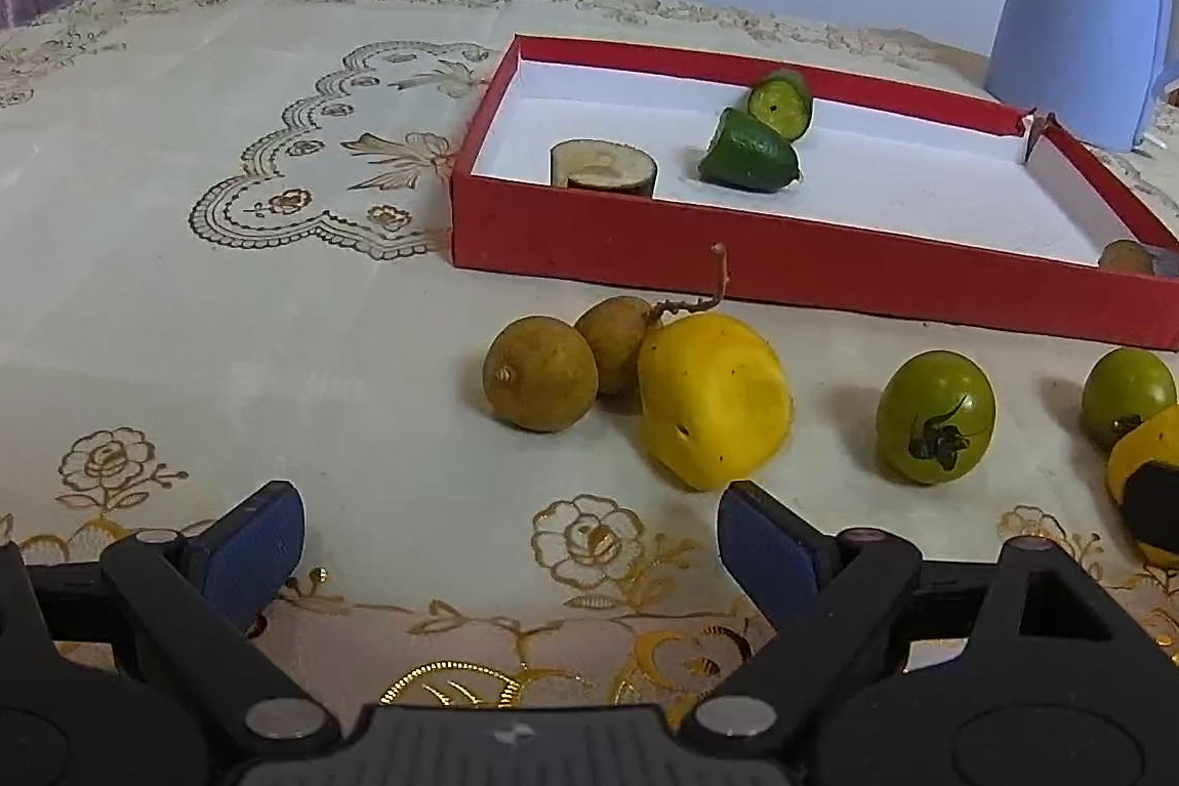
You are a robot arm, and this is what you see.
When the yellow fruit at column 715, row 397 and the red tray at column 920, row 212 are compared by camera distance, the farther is the red tray.
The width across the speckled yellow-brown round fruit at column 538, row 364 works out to 3 centimetres.
